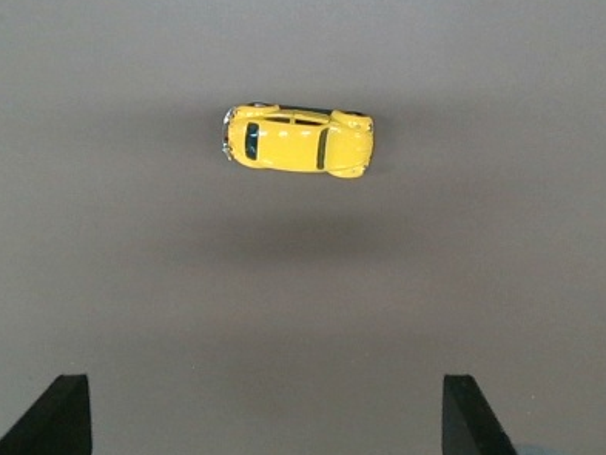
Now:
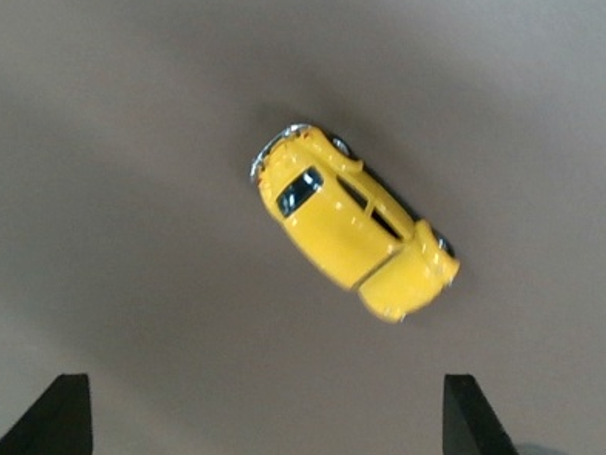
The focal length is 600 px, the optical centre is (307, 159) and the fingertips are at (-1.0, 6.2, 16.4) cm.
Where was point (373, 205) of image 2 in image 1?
[294, 118]
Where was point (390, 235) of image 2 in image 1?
[314, 125]
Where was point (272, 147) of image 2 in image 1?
[226, 133]
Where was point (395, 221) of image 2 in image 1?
[312, 118]
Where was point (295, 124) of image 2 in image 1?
[230, 114]
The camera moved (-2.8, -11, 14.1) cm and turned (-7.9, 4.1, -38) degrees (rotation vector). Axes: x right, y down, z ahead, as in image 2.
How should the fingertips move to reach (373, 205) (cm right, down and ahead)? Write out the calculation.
In image 1: (294, 118)
Lens distortion: small
Without the rotation = (294, 118) rotated by (7.9, -4.1, 38) degrees = (309, 26)
Parallax in y = 26 − 205 = -179 px
Pixels from centre = 26 − 159 = -133 px
Depth = (focal length × move down − pixels from centre × move ahead) ÷ parallax = (600 × (-11) − (-133) × 14.1) ÷ (-179) = (-6600 − (-1875.3)) ÷ (-179) = -4724.7 ÷ (-179) = 26.4 cm
Right of the camera = (x − centre x) × depth ÷ focal length = (373 − 307) × 26.4 ÷ 600 = 2.9 cm
Down from the camera = (y − centre y) × depth ÷ focal length = (205 − 159) × 26.4 ÷ 600 = 2.0 cm
Offset = (right, down, depth) − fingertips = (2.9, 2.0, 26.4) − (-1.0, 6.2, 16.4) = (3.9, -4.2, 10.0) cm
Between the fingers? no
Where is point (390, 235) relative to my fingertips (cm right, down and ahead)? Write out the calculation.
In image 1: (314, 125)
Lens distortion: small
Without the rotation = (314, 125) rotated by (7.9, -4.1, 38) degrees = (320, 45)
Parallax in y = 45 − 235 = -190 px
Pixels from centre = 45 − 159 = -114 px
Depth = (focal length × move down − pixels from centre × move ahead) ÷ parallax = (600 × (-11) − (-114) × 14.1) ÷ (-190) = (-6600 − (-1607.4)) ÷ (-190) = -4992.6 ÷ (-190) = 26.3 cm
Right of the camera = (x − centre x) × depth ÷ focal length = (390 − 307) × 26.3 ÷ 600 = 3.6 cm
Down from the camera = (y − centre y) × depth ÷ focal length = (235 − 159) × 26.3 ÷ 600 = 3.3 cm
Offset = (right, down, depth) − fingertips = (3.6, 3.3, 26.3) − (-1.0, 6.2, 16.4) = (4.6, -2.9, 9.9) cm
Between the fingers? no
